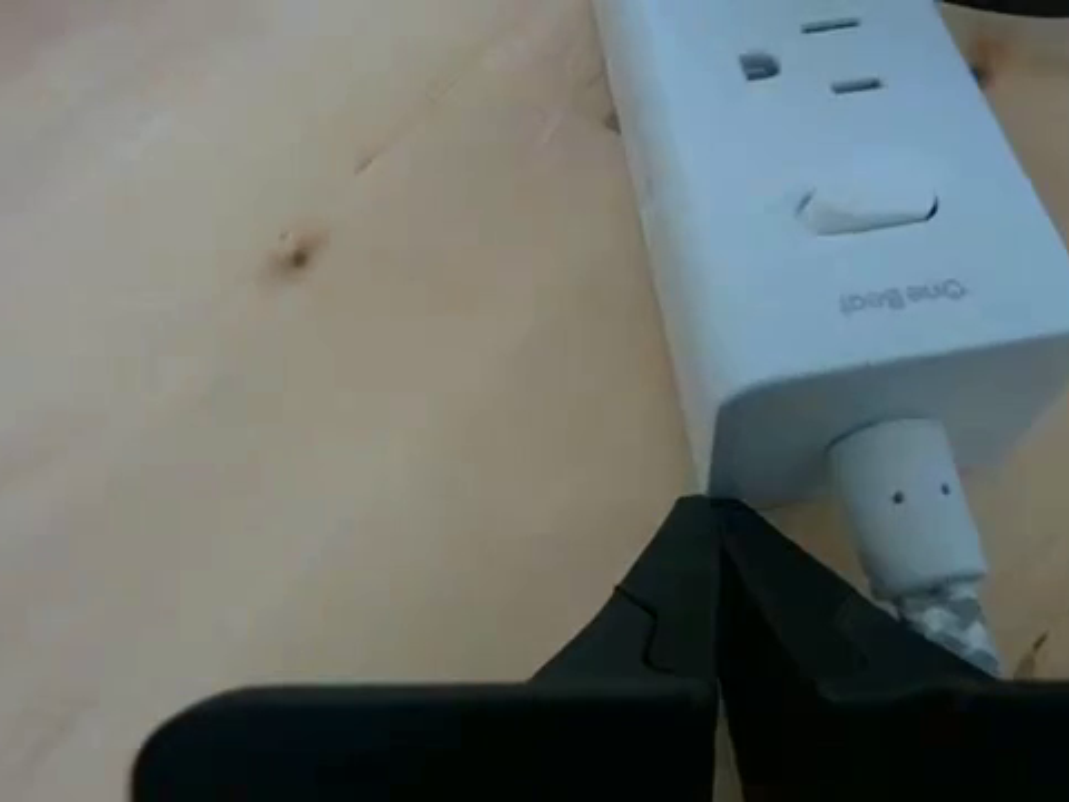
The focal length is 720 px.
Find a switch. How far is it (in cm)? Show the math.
Location: (874, 197)
Edge pixels: (801, 205), (932, 184)
Size in pixels = √((932 - 801)² + (205 - 184)²) = 133 px
Real size ≈ 1.8 cm
Depth = focal length · real size / size in pixels = 720 · 1.8 / 133 = 9.7 cm
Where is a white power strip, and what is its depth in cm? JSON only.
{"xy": [874, 292], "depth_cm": 8.9}
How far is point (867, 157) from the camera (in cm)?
9.9
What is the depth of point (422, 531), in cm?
12.7
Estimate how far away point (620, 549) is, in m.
0.125
